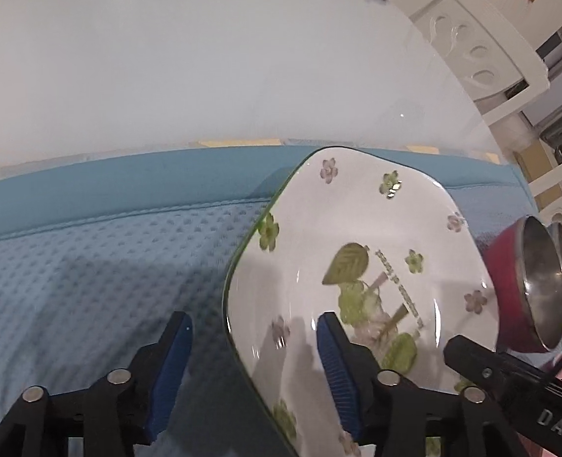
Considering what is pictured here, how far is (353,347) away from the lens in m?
0.095

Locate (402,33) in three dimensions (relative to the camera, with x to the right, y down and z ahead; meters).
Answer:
(0.218, -0.336, 0.420)

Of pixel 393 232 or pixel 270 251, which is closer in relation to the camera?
pixel 270 251

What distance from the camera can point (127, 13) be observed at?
20.6 centimetres

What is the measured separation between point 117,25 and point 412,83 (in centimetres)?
33.8

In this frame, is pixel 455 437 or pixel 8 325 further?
pixel 8 325

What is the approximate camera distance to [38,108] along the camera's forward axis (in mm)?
142

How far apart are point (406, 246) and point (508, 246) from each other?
90mm

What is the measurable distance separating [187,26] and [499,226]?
368mm

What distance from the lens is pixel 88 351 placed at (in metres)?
0.105

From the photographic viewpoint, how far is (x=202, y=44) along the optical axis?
21.7 centimetres

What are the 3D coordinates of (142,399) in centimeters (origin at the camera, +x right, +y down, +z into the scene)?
(-3.6, 4.5, 6.5)

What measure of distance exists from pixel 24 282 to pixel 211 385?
0.329ft

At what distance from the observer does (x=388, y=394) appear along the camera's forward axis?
71 mm

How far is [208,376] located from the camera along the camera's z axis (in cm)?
12.3

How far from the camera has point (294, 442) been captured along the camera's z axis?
0.097 meters

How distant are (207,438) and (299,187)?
0.416ft

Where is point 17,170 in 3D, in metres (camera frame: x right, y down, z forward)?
(-0.146, -0.036, 0.122)

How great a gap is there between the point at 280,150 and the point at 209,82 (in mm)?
80

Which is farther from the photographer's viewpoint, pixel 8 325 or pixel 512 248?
pixel 512 248

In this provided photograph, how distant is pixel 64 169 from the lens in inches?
4.99

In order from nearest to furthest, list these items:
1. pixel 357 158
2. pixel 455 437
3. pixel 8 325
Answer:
pixel 455 437
pixel 8 325
pixel 357 158

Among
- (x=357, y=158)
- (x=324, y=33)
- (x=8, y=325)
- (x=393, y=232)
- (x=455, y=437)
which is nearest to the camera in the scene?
(x=455, y=437)
